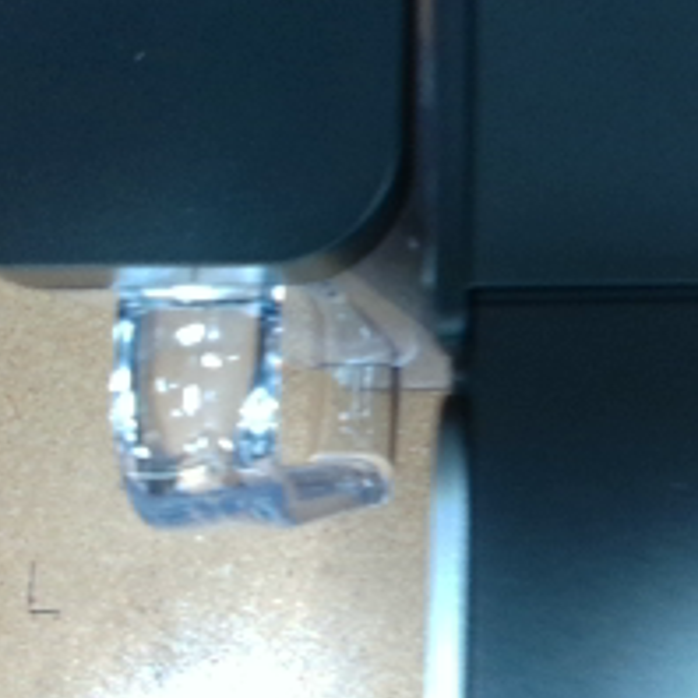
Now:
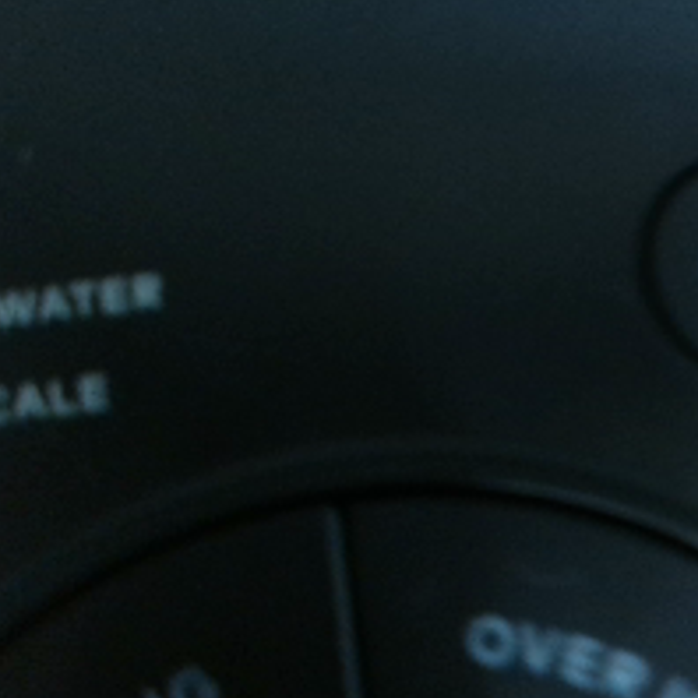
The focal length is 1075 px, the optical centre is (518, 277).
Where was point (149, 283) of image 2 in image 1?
out of view
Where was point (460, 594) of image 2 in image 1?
out of view
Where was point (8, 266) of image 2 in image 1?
out of view
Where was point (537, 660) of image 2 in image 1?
out of view
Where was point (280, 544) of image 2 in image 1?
out of view
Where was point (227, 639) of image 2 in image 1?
out of view
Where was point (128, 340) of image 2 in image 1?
out of view
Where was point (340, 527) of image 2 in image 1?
out of view
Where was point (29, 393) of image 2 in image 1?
out of view
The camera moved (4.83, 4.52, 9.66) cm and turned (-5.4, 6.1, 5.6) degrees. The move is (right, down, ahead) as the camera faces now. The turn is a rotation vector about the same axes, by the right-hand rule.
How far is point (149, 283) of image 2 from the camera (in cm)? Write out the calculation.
Same point in image 1: out of view, so can't triangulate
Depth: about 5.6 cm
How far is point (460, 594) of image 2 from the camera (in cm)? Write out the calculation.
Same point in image 1: out of view, so can't triangulate
Depth: about 5.4 cm
